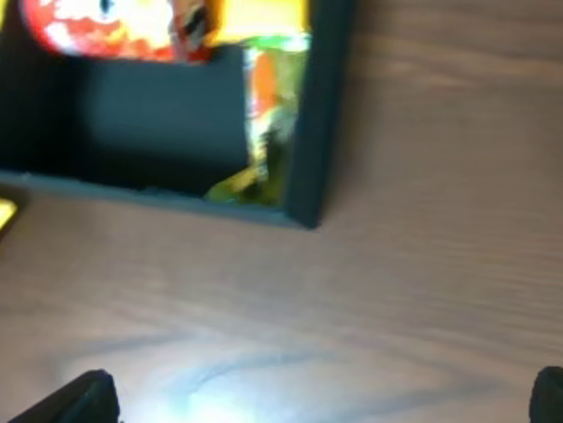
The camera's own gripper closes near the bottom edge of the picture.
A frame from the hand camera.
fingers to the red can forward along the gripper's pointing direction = 277 mm
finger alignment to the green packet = 28 mm left, then 6 mm up
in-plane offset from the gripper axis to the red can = 123 mm left, then 45 mm up
